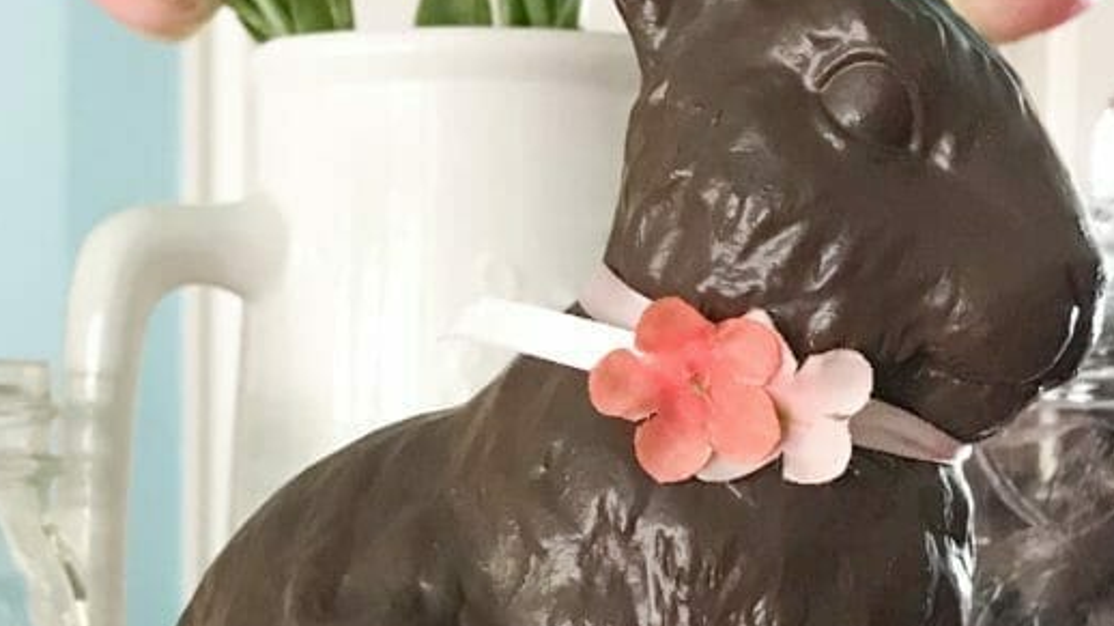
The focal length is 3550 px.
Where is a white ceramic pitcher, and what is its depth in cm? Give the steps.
Pixel: (345, 265)
Edge pixels: (72, 538), (616, 37)
Apparent size = √((616 - 72)² + (538 - 37)²) = 740 px
Real size ≈ 17.2 cm
Distance from the camera = focal length · real size / apparent size = 3550 · 17.2 / 740 = 82.5 cm
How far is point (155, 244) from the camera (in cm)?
84.1
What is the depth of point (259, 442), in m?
0.846
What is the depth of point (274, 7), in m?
0.871
